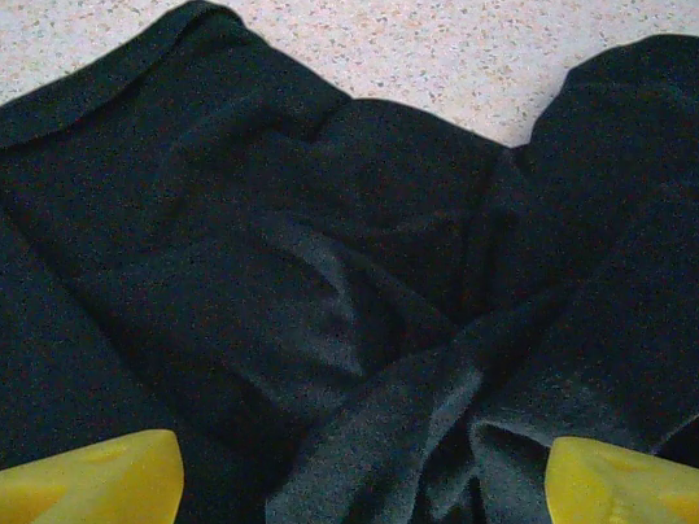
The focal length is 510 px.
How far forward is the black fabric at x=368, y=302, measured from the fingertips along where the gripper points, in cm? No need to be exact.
10
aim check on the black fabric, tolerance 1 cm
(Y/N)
N
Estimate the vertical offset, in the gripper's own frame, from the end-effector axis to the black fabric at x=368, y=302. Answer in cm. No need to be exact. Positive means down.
2
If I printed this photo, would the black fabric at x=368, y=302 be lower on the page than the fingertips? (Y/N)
N
